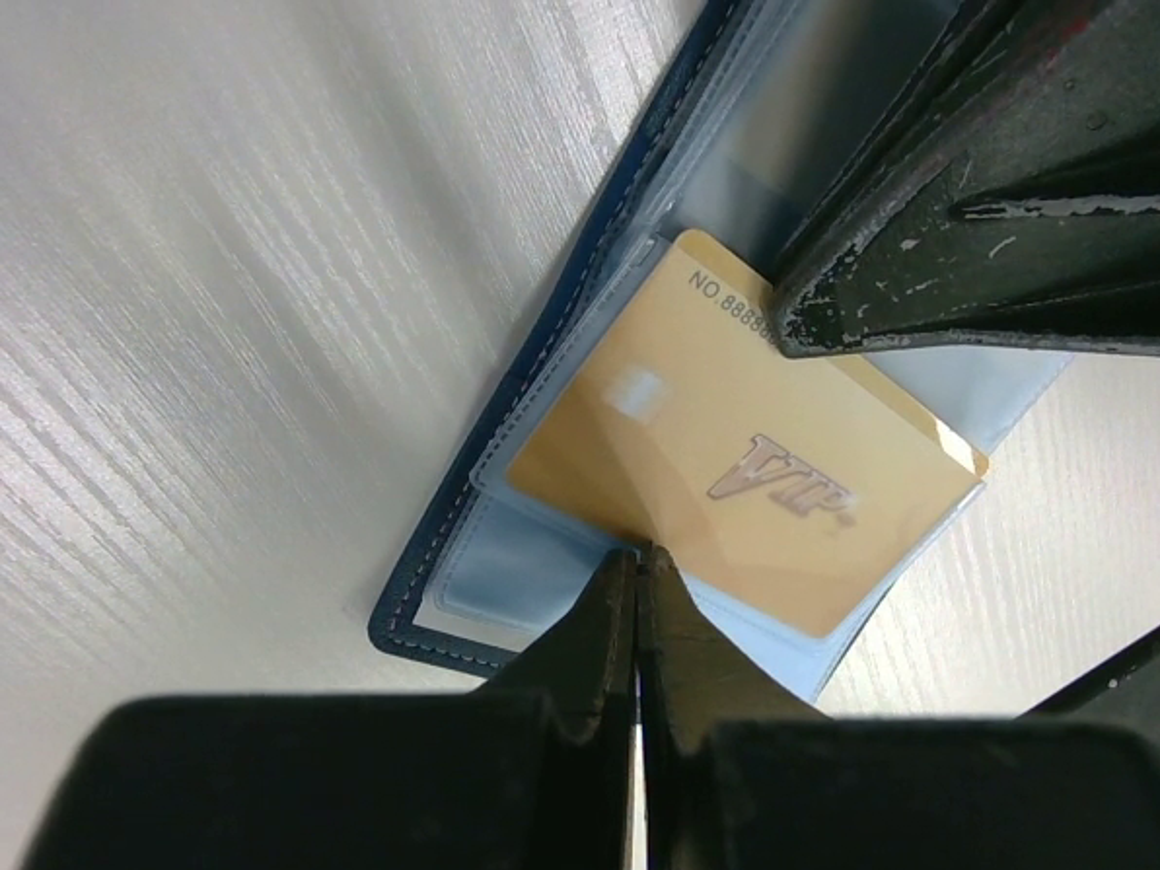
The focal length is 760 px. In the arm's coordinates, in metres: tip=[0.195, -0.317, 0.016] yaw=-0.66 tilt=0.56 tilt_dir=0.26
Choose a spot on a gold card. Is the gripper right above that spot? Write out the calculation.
Gold card: pixel (789, 477)
Where the gripper would land: (629, 554)
Offset right in the picture ≈ 0.029 m
Offset up in the picture ≈ 0.017 m
Picture right, in the arm's axes = (cos(yaw), sin(yaw)) = (cos(-0.66), sin(-0.66)) = (0.790, -0.613)
Picture up, in the arm's axes = (-sin(yaw), cos(yaw)) = (0.613, 0.790)
Move = offset right * picture right + offset up * picture up = 0.029 * (0.790, -0.613) + 0.017 * (0.613, 0.790) = (0.033, -0.004) m
Target = tip + move = (0.195, -0.317) + (0.033, -0.004) = (0.228, -0.321) m
Length of the move = sqrt(0.033^2 + (-0.004)^2) = 0.033 m
Lined up (within 0.02 m)? 0.033 >= 0.02, so no
